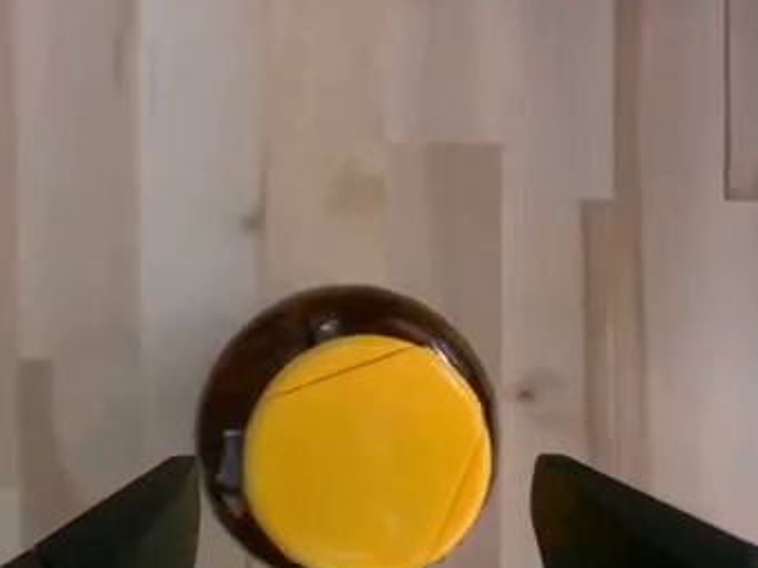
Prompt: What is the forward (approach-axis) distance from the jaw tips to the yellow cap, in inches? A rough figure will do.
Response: 1 inch

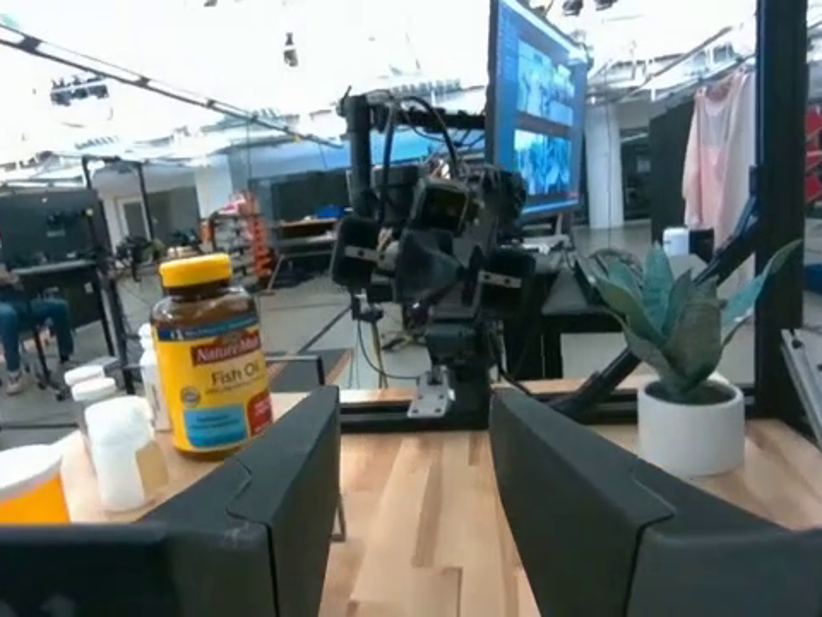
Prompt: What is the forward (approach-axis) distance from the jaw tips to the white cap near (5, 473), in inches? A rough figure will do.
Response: 4 inches

